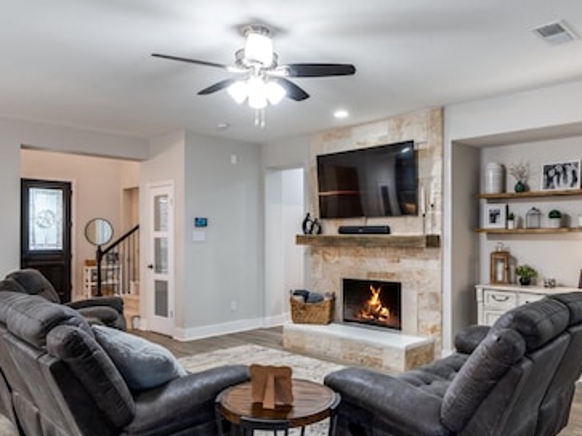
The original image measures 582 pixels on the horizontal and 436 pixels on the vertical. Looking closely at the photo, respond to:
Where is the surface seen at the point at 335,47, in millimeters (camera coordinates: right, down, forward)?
(345, -1237, 3629)

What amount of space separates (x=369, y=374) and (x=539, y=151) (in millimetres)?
3698

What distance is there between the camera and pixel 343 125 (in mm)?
6138

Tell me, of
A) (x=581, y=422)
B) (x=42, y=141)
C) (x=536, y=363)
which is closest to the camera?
(x=536, y=363)

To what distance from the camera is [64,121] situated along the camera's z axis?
249 inches

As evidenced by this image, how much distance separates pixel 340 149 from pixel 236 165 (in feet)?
5.77

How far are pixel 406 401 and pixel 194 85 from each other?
357cm

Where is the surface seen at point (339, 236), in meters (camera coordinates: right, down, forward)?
(0.62, 0.24, 6.01)

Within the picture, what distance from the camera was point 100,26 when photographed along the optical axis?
11.3ft

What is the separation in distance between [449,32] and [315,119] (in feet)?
8.81

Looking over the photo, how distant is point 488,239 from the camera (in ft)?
17.5

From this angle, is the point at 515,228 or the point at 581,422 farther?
the point at 515,228

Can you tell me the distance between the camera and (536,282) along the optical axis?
489cm

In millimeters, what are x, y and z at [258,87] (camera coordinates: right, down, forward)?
(-200, -884, 3444)

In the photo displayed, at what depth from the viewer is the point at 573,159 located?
15.4 feet

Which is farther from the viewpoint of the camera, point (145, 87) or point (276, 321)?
point (276, 321)

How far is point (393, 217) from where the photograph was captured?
560 cm

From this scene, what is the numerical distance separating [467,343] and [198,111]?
3898 millimetres

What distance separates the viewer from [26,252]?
30.4 ft

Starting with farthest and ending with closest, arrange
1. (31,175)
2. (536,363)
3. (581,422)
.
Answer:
(31,175) > (581,422) > (536,363)

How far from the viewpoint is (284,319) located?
761 cm

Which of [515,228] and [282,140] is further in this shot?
[282,140]

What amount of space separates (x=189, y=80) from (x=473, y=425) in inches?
148
